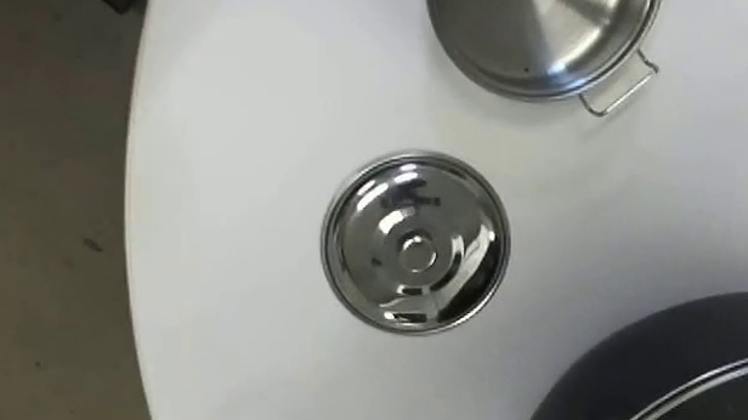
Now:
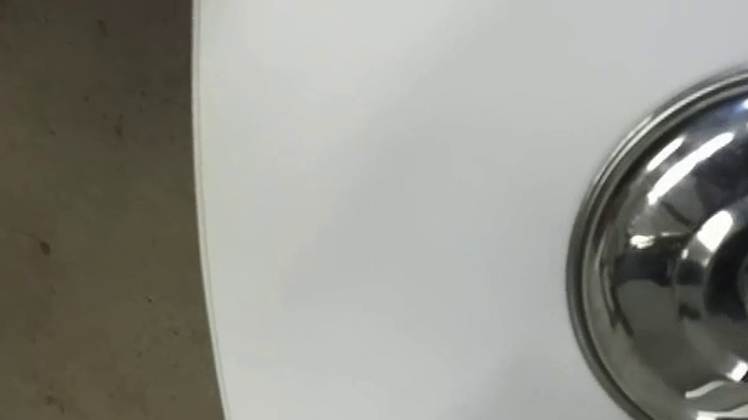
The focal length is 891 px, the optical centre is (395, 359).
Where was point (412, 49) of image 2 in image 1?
[244, 128]
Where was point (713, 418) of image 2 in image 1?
[392, 314]
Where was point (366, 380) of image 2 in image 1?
[212, 296]
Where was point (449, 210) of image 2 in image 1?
[261, 208]
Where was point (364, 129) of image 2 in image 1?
[217, 165]
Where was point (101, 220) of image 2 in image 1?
out of view
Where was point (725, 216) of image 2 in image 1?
[390, 217]
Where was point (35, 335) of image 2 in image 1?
out of view
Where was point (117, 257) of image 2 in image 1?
out of view
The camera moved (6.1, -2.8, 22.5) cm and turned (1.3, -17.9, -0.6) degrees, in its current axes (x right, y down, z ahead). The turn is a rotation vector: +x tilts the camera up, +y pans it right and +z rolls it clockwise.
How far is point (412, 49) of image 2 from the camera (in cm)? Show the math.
Match in image 1: (244, 128)
Lens distortion: small
With the camera's turn undone = (244, 128) rotated by (-1.3, 17.9, 0.6) degrees = (527, 150)
Disparity in x = 527 − 412 = 115 px
Pixels from centre = 527 − 395 = 132 px
Depth = (focal length × move right − pixels from centre × move ahead) / disparity = (891 × 6.1 − 132 × 22.5) / 115 = (5435.1 − 2970) / 115 = 2465.1 / 115 = 21.4 cm
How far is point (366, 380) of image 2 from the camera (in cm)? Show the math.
Match in image 1: (212, 296)
Lens distortion: small
With the camera's turn undone = (212, 296) rotated by (-1.3, 17.9, 0.6) degrees = (494, 317)
Disparity in x = 494 − 366 = 128 px
Pixels from centre = 494 − 395 = 99 px
Depth = (focal length × move right − pixels from centre × move ahead) / disparity = (891 × 6.1 − 99 × 22.5) / 128 = (5435.1 − 2227.5) / 128 = 3207.6 / 128 = 25.1 cm
